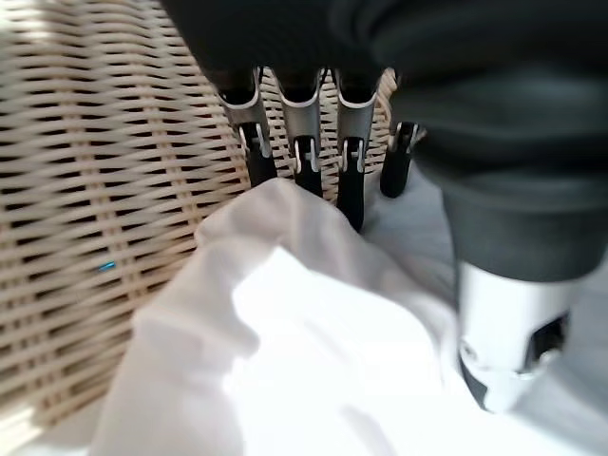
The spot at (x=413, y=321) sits 10 cm from the camera.
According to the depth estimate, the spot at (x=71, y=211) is 12 cm from the camera.
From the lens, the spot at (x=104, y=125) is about 13 cm away.
